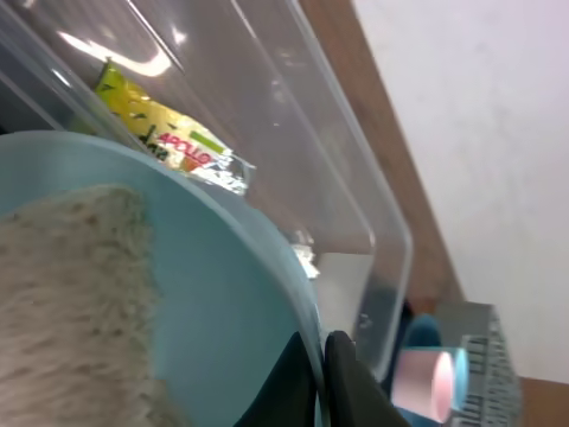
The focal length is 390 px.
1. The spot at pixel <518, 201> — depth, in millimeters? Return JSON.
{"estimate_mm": 592}
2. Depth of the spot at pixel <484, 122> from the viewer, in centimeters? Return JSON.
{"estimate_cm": 51.5}
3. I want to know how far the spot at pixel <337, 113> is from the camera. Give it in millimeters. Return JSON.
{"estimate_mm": 253}
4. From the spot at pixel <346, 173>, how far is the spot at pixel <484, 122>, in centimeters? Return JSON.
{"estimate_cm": 33.9}
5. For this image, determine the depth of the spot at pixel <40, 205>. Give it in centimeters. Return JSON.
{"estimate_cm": 11.7}
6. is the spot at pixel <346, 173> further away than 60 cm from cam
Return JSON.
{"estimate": false}
